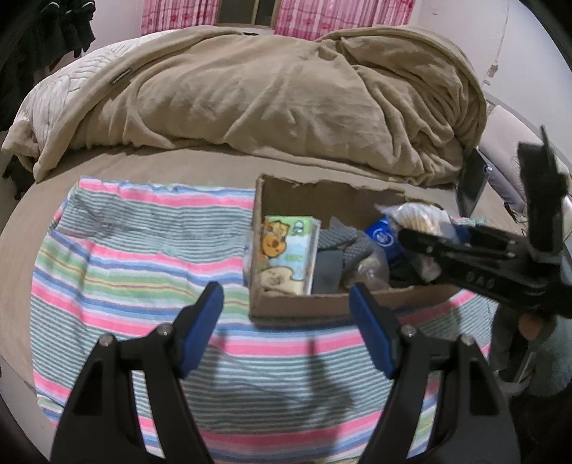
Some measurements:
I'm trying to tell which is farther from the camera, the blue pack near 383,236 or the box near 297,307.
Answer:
The blue pack
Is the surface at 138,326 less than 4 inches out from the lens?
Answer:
No
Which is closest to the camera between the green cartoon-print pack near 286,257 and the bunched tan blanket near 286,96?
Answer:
The green cartoon-print pack
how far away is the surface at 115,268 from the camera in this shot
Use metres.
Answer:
0.182 metres
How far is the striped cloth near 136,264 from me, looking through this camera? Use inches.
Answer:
7.5 inches
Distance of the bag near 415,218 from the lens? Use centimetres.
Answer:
16.9 centimetres
